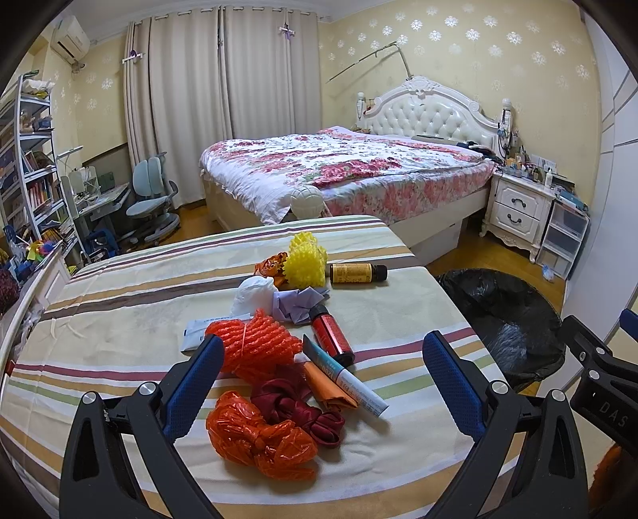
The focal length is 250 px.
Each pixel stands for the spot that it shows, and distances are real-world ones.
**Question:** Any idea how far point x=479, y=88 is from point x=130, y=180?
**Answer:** roughly 12.2 feet

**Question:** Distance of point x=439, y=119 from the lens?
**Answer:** roughly 6.2 feet

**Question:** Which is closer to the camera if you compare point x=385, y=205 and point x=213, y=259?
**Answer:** point x=213, y=259

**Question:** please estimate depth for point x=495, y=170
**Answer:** roughly 4.6 feet

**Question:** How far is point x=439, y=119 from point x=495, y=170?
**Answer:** roughly 2.9 feet

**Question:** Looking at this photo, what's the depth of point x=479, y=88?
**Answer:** roughly 4.7 feet

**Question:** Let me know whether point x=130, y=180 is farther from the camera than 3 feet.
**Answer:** yep

